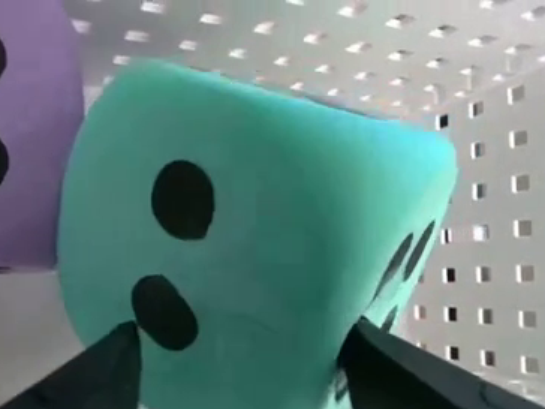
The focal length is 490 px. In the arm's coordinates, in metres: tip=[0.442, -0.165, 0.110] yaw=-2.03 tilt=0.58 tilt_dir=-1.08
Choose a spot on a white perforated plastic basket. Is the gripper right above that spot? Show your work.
White perforated plastic basket: at (508, 195)
Going straight down, the gripper lands at: (254, 351)
Error right in the image ~ 0.155 m
Error up in the image ~ 0.063 m
Image right, in the arm's axes = (cos(yaw), sin(yaw)) = (cos(-2.03), sin(-2.03)) = (-0.443, -0.896)
Image up, in the arm's axes = (-sin(yaw), cos(yaw)) = (0.896, -0.443)
Move = error right * image right + error up * image up = 0.155 * (-0.443, -0.896) + 0.063 * (0.896, -0.443) = (-0.012, -0.167) m
Goal = tip + move = (0.442, -0.165) + (-0.012, -0.167) = (0.430, -0.332) m
Length of the move = sqrt((-0.012)**2 + (-0.167)**2) = 0.167 m
Lined up (within 0.02 m)? 0.167 >= 0.02, so no
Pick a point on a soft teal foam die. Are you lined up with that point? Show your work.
Soft teal foam die: at (252, 277)
Going straight down, the gripper lands at: (254, 351)
Error right in the image ~ -0.008 m
Error up in the image ~ 0.016 m
Image right, in the arm's axes = (cos(yaw), sin(yaw)) = (cos(-2.03), sin(-2.03)) = (-0.443, -0.896)
Image up, in the arm's axes = (-sin(yaw), cos(yaw)) = (0.896, -0.443)
Move = error right * image right + error up * image up = -0.008 * (-0.443, -0.896) + 0.016 * (0.896, -0.443) = (0.018, 0.000) m
Goal = tip + move = (0.442, -0.165) + (0.018, 0.000) = (0.460, -0.165) m
Length of the move = sqrt(0.018**2 + 0.000**2) = 0.018 m
Lined up (within 0.02 m)? 0.018 < 0.02, so yes
